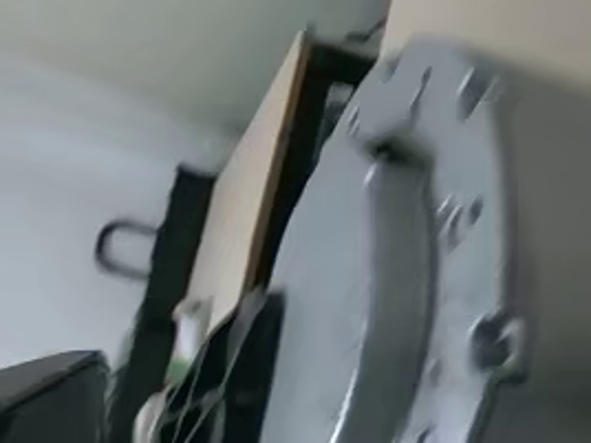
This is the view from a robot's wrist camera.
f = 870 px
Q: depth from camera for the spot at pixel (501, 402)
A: 8.6 cm
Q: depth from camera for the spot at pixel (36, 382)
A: 8.3 cm
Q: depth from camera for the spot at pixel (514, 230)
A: 9.1 cm
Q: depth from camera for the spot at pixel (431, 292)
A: 10.3 cm
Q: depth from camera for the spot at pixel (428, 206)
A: 11.0 cm
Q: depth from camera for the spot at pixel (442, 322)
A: 9.9 cm
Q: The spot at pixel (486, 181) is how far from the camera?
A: 9.6 cm
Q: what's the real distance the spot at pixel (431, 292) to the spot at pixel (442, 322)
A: 0.6 cm
